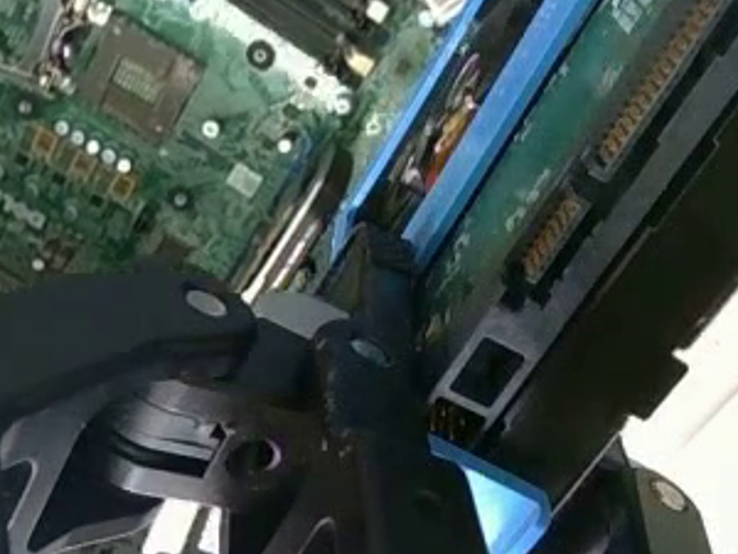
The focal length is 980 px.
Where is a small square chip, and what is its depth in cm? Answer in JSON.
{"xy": [141, 82], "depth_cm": 40.3}
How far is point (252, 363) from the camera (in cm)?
11.8
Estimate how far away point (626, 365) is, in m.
0.119
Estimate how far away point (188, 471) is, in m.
0.110
